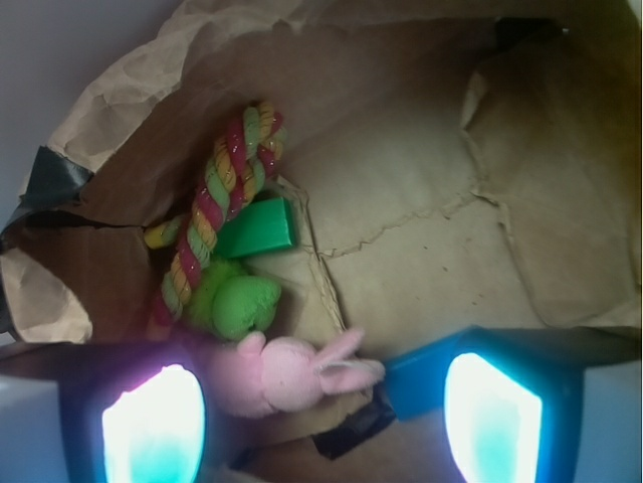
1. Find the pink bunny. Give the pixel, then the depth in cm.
[287, 369], 16.2 cm
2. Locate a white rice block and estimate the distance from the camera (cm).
I can't find the white rice block in this picture.
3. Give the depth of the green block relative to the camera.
It's 19.7 cm away.
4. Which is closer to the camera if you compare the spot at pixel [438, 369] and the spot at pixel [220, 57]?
The spot at pixel [220, 57] is in front.
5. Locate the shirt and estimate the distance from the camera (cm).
This photo doesn't show any shirt.
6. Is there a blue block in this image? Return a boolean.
True
